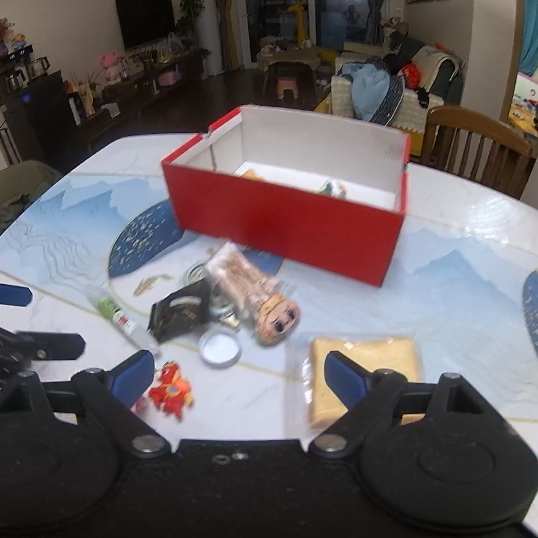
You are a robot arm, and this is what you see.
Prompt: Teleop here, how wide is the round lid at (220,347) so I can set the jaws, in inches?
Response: 1.7

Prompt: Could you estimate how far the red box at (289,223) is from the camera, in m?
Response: 0.324

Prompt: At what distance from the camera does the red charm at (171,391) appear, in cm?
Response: 26.1

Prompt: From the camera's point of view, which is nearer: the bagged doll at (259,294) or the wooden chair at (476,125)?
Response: bagged doll

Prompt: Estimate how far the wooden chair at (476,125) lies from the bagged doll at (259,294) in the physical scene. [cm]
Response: 105.3

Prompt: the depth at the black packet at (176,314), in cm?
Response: 29.4

